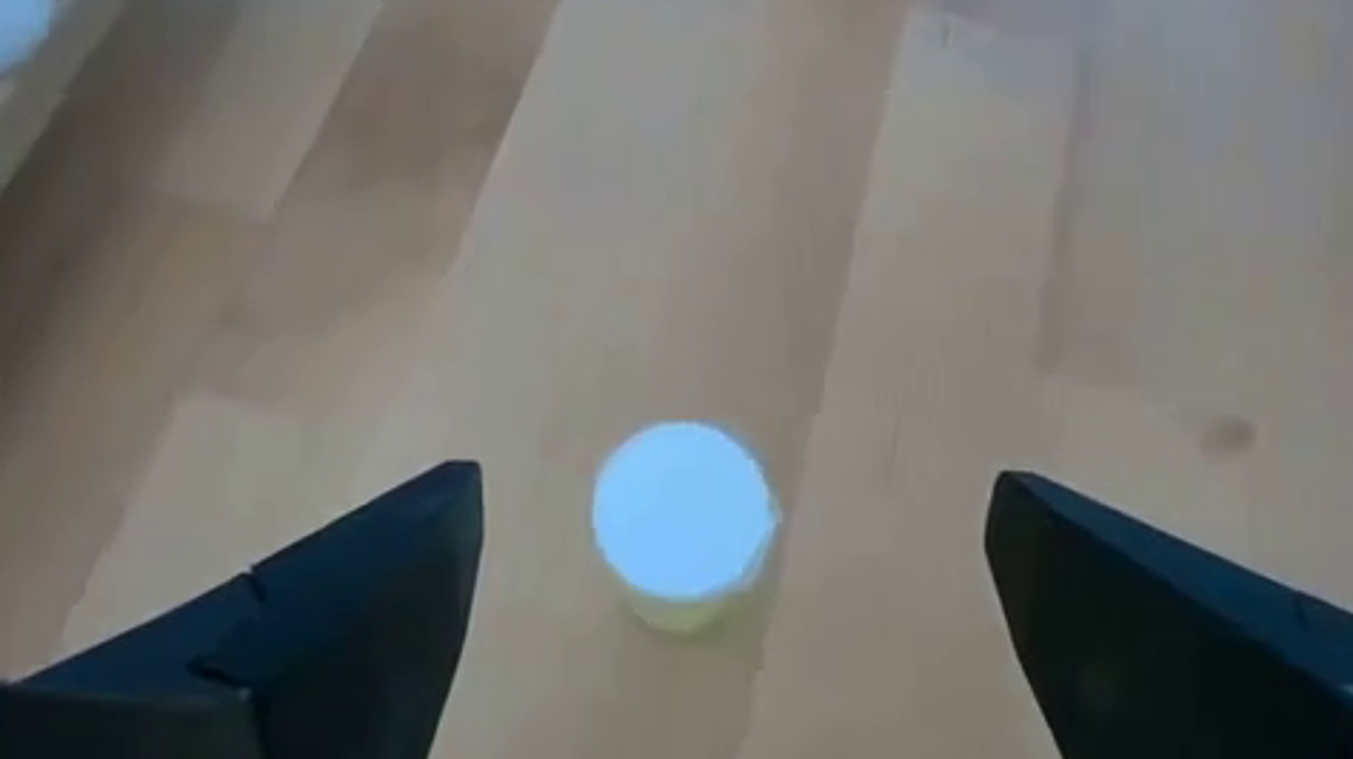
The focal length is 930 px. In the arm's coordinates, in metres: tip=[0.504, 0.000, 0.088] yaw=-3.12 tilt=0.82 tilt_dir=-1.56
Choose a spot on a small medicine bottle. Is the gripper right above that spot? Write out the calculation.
Small medicine bottle: pixel (686, 517)
Spot straight below the gripper: (720, 560)
Offset right in the picture ≈ -0.005 m
Offset up in the picture ≈ 0.006 m
Picture right, in the arm's axes = (cos(yaw), sin(yaw)) = (cos(-3.12), sin(-3.12)) = (-1.000, -0.022)
Picture up, in the arm's axes = (-sin(yaw), cos(yaw)) = (0.022, -1.000)
Move = offset right × picture right + offset up × picture up = -0.005 × (-1.000, -0.022) + 0.006 × (0.022, -1.000) = (0.005, -0.006) m
New position = tip + move = (0.504, 0.000) + (0.005, -0.006) = (0.509, -0.006) m
Length of the move = √(0.005² + (-0.006)²) = 0.008 m
Lined up (within 0.02 m)? 0.008 < 0.02, so yes
